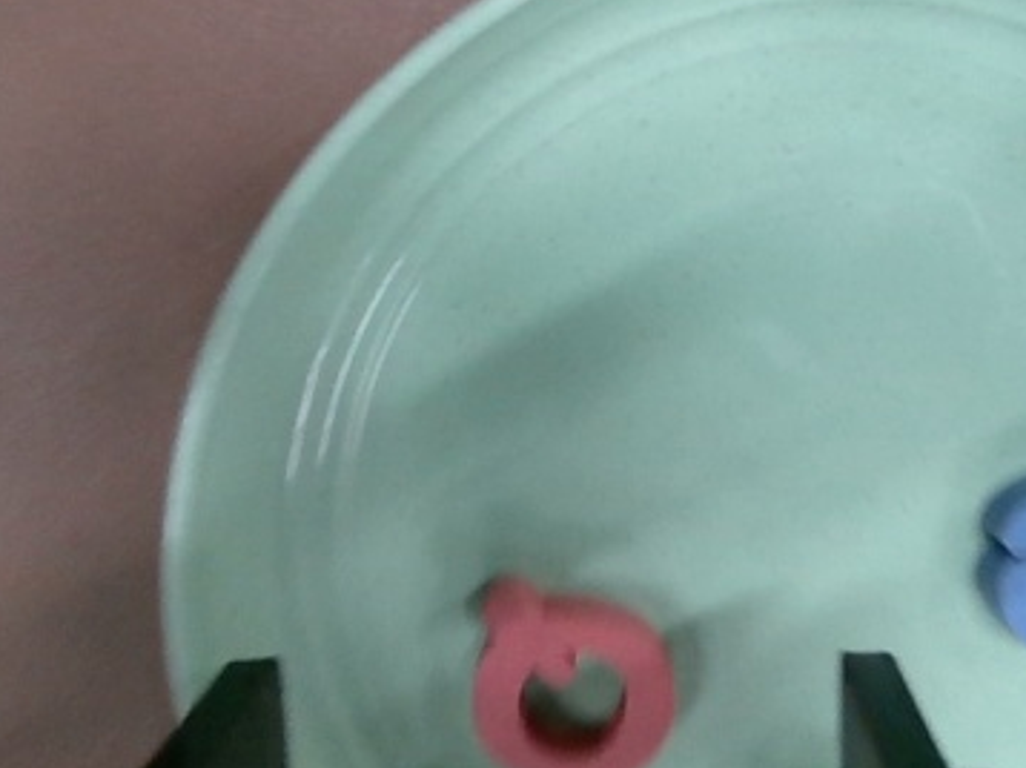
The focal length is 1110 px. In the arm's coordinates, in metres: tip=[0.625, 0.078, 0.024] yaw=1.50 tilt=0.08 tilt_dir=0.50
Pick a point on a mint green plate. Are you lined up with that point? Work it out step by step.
Mint green plate: at (829, 207)
Where the gripper would land: (561, 643)
Error right in the picture ≈ 0.042 m
Error up in the picture ≈ 0.069 m
Picture right, in the arm's axes = (cos(yaw), sin(yaw)) = (cos(1.50), sin(1.50)) = (0.071, 0.997)
Picture up, in the arm's axes = (-sin(yaw), cos(yaw)) = (-0.997, 0.071)
Move = error right × picture right + error up × picture up = 0.042 × (0.071, 0.997) + 0.069 × (-0.997, 0.071) = (-0.066, 0.047) m
Target = tip + move = (0.625, 0.078) + (-0.066, 0.047) = (0.559, 0.125) m
Length of the move = √((-0.066)² + 0.047²) = 0.081 m
Lined up (within 0.02 m)? 0.081 ≥ 0.02, so no
